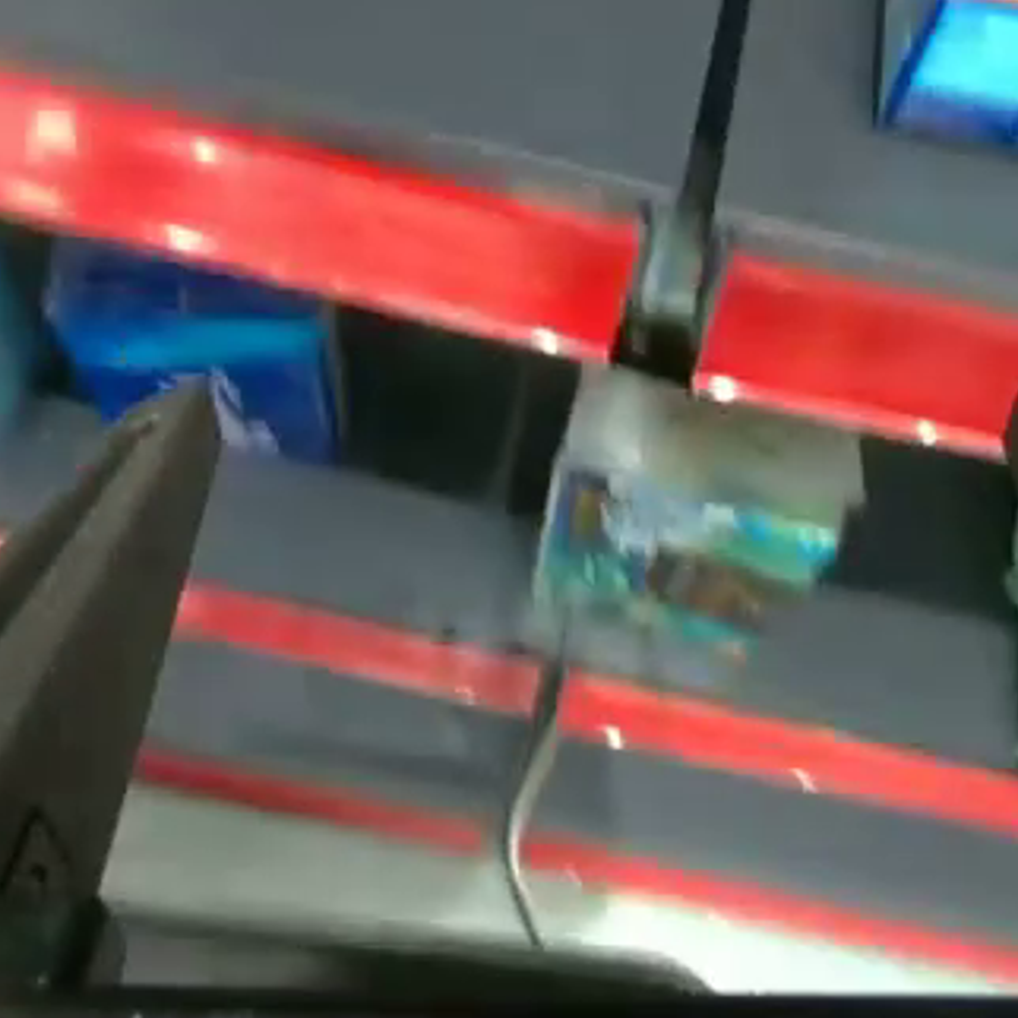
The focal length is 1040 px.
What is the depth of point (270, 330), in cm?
56.8
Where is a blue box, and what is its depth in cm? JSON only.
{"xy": [162, 324], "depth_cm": 56.5}
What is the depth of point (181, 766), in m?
1.00
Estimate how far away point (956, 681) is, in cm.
66.1
